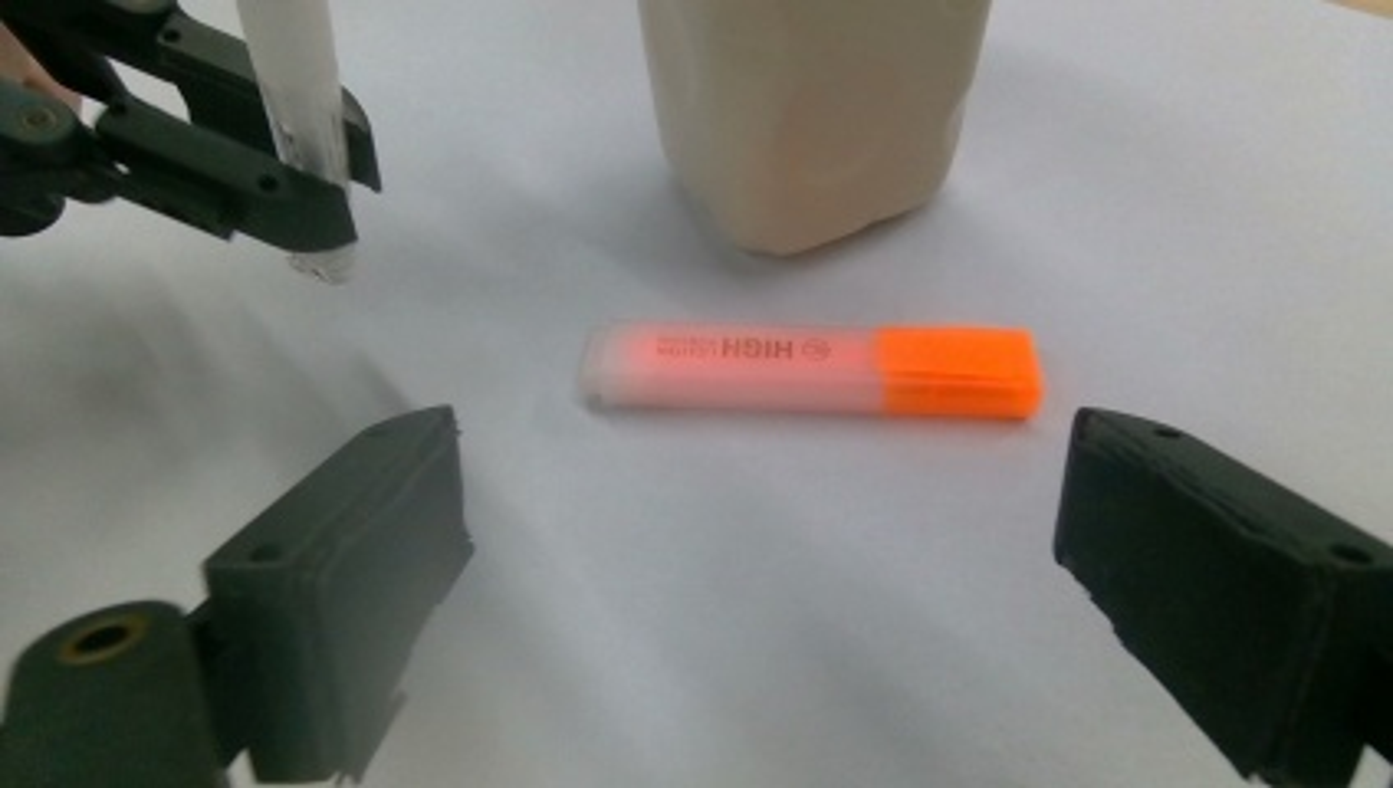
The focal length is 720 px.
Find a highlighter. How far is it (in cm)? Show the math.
Pixel: (813, 372)
Edge pixels: (587, 360), (1043, 376)
Size in the image = sqrt((1043 - 587)^2 + (376 - 360)^2) = 456 px
Real size: about 11.8 cm
Depth = focal length * real size / size in the image = 720 * 11.8 / 456 = 18.6 cm
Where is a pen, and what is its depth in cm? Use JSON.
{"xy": [297, 100], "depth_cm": 13.4}
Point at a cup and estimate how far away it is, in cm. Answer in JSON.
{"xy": [813, 113], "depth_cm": 18.3}
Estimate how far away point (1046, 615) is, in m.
0.16
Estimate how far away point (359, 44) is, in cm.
34.8
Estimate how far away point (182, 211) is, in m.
0.14
